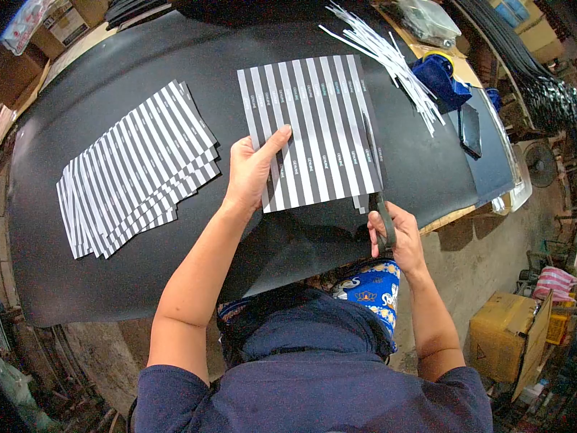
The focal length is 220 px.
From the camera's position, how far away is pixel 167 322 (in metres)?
0.254

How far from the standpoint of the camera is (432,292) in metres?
0.260

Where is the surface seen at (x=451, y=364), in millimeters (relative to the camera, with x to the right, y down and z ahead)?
(242, 223, 207)

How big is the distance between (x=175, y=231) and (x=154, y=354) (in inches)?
7.92

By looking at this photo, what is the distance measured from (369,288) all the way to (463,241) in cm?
133.8

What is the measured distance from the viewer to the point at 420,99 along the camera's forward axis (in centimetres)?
38.9

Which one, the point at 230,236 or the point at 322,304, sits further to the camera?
the point at 322,304

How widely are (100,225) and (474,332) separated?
2.219 meters

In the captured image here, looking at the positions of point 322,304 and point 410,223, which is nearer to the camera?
point 410,223

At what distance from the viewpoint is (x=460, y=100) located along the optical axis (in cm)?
40.5

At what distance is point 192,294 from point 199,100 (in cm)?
34.3

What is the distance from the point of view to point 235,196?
264 millimetres

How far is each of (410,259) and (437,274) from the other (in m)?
1.289

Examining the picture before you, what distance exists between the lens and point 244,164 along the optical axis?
267 mm

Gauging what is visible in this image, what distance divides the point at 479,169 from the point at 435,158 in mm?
161

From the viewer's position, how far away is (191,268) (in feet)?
0.880

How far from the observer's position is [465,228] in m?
1.247

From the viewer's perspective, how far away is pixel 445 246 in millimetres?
1213

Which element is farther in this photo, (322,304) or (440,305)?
(322,304)

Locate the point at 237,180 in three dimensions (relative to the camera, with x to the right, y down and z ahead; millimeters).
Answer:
(-62, -44, 264)

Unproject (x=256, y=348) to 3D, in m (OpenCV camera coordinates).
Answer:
(-0.055, 0.222, 0.322)
